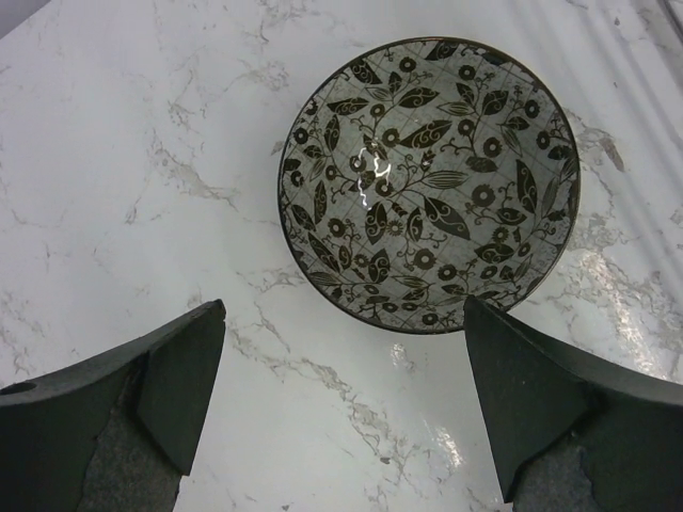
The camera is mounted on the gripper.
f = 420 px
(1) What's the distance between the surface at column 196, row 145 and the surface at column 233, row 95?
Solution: Approximately 0.039 m.
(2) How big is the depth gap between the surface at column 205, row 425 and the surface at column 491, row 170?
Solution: Around 0.075 m deeper.
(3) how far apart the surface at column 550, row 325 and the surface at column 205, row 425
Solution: They're about 0.220 m apart.
